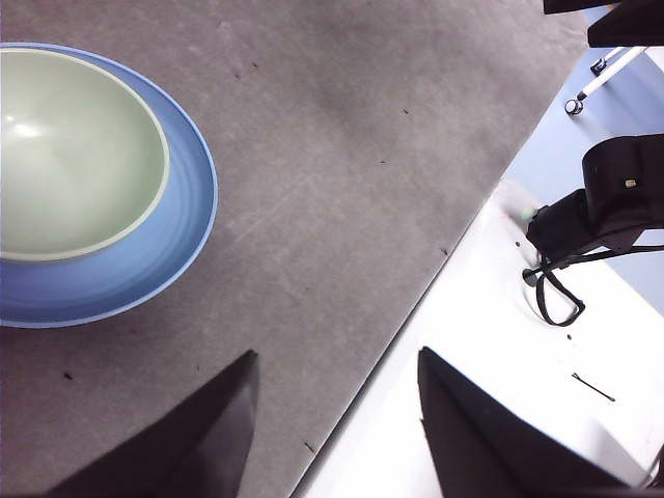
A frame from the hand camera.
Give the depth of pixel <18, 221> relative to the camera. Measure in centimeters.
Approximately 27.1 cm.
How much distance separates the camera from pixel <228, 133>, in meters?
Approximately 0.393 m.
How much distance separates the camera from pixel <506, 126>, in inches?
Approximately 22.8 in.
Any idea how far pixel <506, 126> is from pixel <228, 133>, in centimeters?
Approximately 35.5 cm.
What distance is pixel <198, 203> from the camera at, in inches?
Approximately 12.2 in.
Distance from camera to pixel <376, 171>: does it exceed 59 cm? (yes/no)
No.
